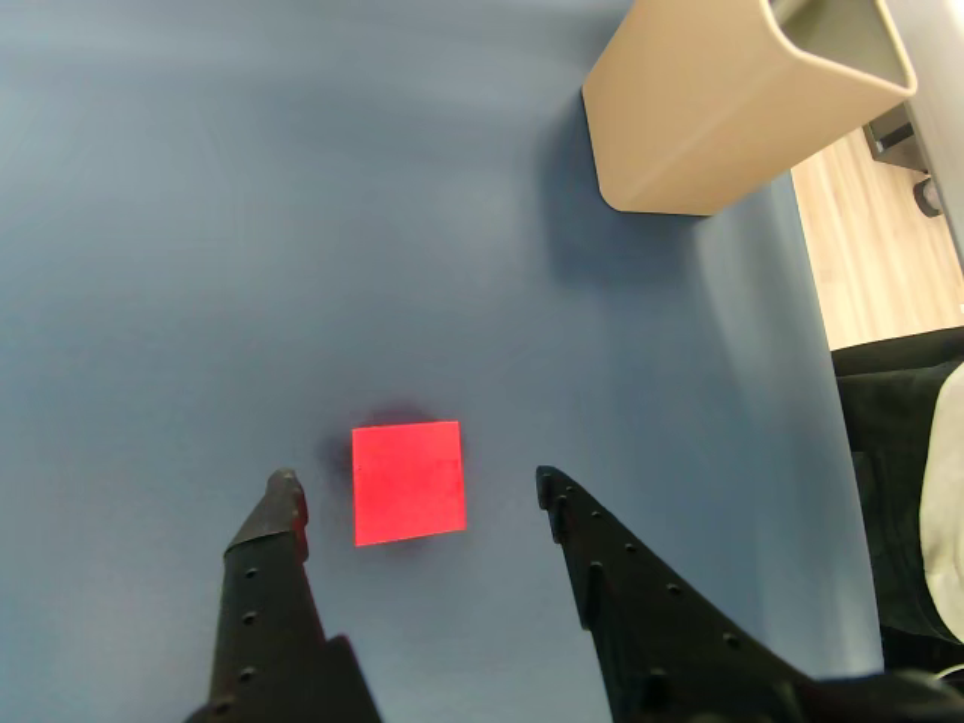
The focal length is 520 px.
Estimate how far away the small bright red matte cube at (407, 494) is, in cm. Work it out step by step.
Real size: about 3.6 cm
Endpoints: (403, 426), (411, 537)
Size in the image = sqrt((411 - 403)^2 + (537 - 426)^2) = 111 px
Depth = focal length * real size / size in the image = 520 * 3.6 / 111 = 16.9 cm
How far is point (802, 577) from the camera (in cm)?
25.1
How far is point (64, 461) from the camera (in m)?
0.162
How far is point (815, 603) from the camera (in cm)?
25.2
